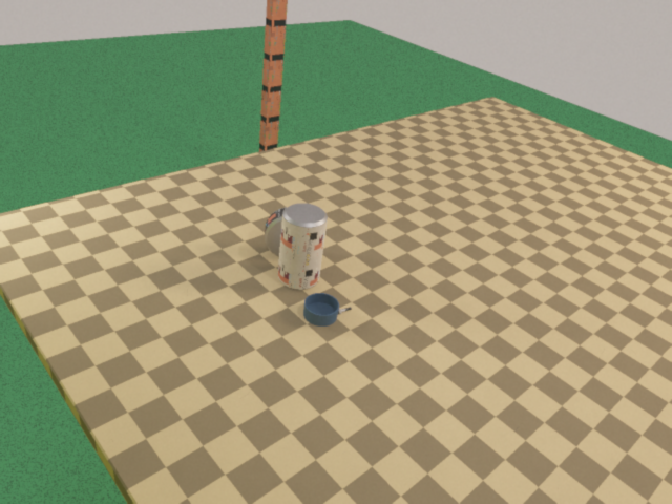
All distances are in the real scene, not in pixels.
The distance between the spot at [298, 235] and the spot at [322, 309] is 12 cm.
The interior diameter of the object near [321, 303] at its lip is 5 cm.
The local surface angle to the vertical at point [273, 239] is 0 degrees.
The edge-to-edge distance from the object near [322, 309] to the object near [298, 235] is 3 cm.
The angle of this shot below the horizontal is 34 degrees.
